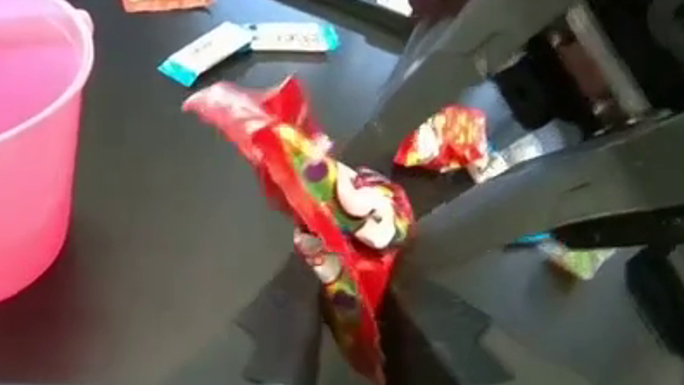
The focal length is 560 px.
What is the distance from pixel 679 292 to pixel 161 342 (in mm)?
215

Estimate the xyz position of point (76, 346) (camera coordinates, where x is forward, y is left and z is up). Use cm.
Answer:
(25.7, 12.8, -7.4)

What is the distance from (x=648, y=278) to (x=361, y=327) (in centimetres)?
11.6

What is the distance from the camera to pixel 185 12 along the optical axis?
48.7cm

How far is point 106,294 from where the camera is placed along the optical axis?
280 mm

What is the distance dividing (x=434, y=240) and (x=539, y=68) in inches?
2.89

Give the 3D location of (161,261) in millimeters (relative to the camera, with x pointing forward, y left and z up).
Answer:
(304, 101, -39)

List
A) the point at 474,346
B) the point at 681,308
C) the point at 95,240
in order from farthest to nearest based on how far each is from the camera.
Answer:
the point at 95,240, the point at 681,308, the point at 474,346

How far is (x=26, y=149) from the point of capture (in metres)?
0.197

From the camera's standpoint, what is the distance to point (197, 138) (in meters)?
0.379

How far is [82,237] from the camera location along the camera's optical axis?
0.299 metres

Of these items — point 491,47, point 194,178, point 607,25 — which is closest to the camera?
point 491,47

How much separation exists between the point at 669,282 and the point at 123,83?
356mm

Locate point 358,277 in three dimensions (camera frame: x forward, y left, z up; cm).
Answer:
(10.0, -0.3, -1.5)

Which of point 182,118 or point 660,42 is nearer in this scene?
point 660,42

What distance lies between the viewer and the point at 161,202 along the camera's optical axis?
1.089 ft

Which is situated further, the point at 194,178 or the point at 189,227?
the point at 194,178

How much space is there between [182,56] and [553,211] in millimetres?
356

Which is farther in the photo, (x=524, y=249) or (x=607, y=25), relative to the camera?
(x=524, y=249)

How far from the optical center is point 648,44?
0.470 feet

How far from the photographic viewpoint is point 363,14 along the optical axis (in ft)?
1.842

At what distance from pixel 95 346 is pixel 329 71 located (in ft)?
0.991

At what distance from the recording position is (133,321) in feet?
0.898
